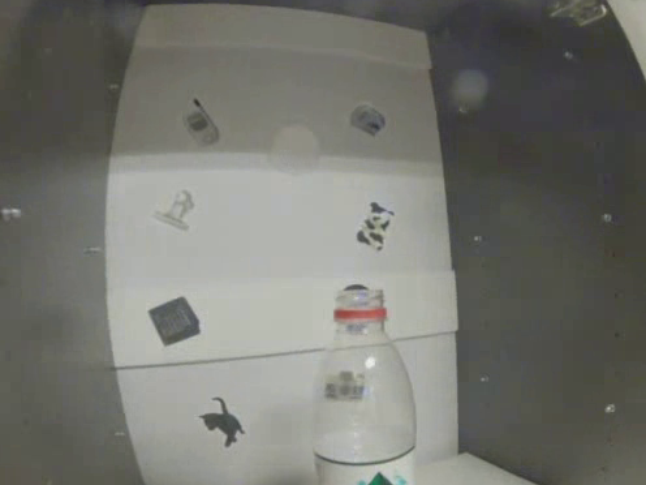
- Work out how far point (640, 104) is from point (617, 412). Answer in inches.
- 11 in
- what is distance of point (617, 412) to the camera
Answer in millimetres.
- 242 mm
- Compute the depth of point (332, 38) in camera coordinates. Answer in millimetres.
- 483 mm
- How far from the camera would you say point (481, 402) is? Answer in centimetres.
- 40 cm
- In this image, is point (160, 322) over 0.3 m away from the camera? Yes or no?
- Yes
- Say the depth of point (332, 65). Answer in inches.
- 19 in
